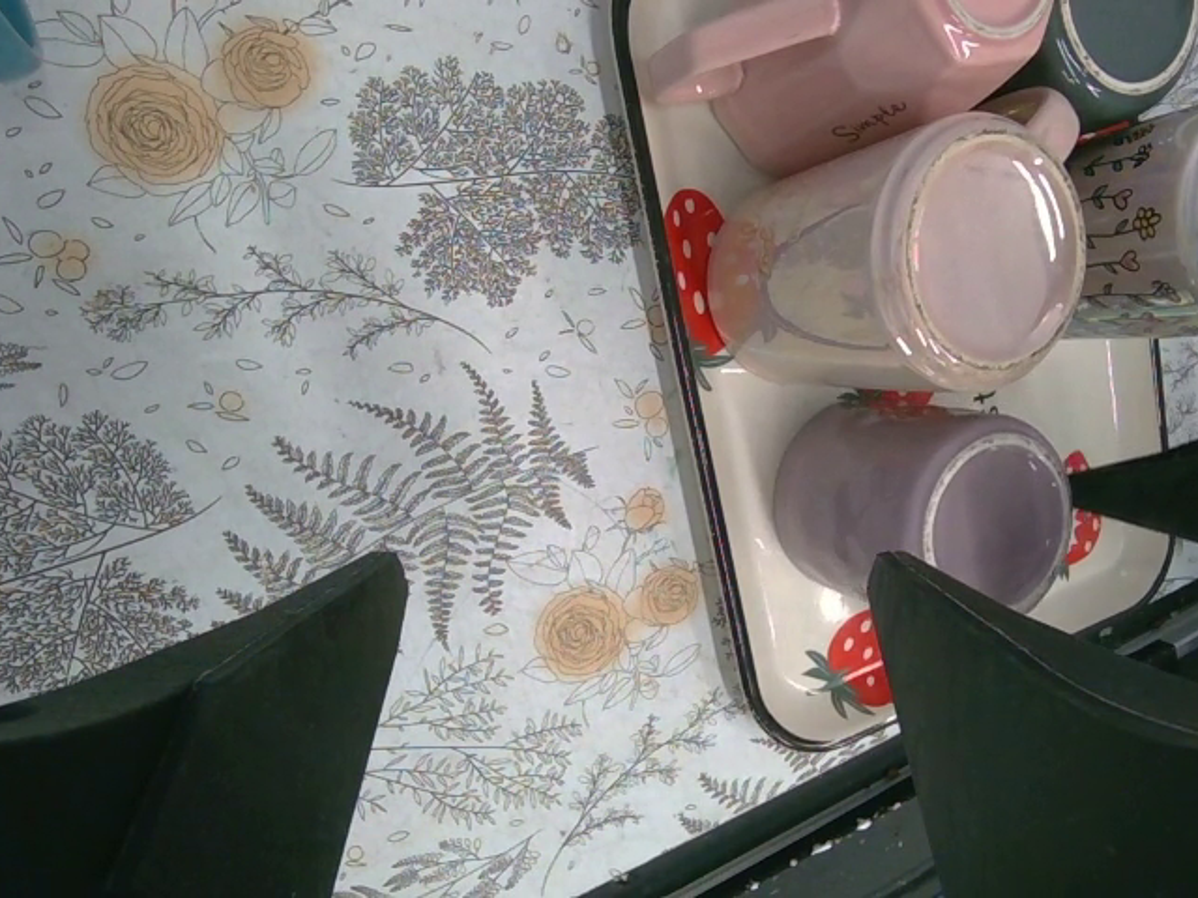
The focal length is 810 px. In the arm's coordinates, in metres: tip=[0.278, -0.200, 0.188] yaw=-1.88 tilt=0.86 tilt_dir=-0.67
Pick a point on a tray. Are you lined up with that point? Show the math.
Tray: at (1088, 397)
Where the gripper would land if lowered straight down: (476, 469)
Error right in the picture ~ 0.314 m
Error up in the picture ~ 0.028 m
Picture right, in the arm's axes = (cos(yaw), sin(yaw)) = (cos(-1.88), sin(-1.88)) = (-0.304, -0.953)
Picture up, in the arm's axes = (-sin(yaw), cos(yaw)) = (0.953, -0.304)
Move = error right * picture right + error up * picture up = 0.314 * (-0.304, -0.953) + 0.028 * (0.953, -0.304) = (-0.069, -0.308) m
New position = tip + move = (0.278, -0.200) + (-0.069, -0.308) = (0.209, -0.508) m
Length of the move = sqrt((-0.069)**2 + (-0.308)**2) = 0.316 m
Lined up (within 0.02 m)? 0.316 >= 0.02, so no
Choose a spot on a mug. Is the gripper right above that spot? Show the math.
Mug: at (828, 73)
Where the gripper would land if lowered straight down: (476, 469)
Error right in the picture ~ 0.104 m
Error up in the picture ~ 0.136 m
Picture right, in the arm's axes = (cos(yaw), sin(yaw)) = (cos(-1.88), sin(-1.88)) = (-0.304, -0.953)
Picture up, in the arm's axes = (-sin(yaw), cos(yaw)) = (0.953, -0.304)
Move = error right * picture right + error up * picture up = 0.104 * (-0.304, -0.953) + 0.136 * (0.953, -0.304) = (0.098, -0.140) m
New position = tip + move = (0.278, -0.200) + (0.098, -0.140) = (0.376, -0.340) m
Length of the move = sqrt(0.098**2 + (-0.140)**2) = 0.171 m
Lined up (within 0.02 m)? 0.171 >= 0.02, so no
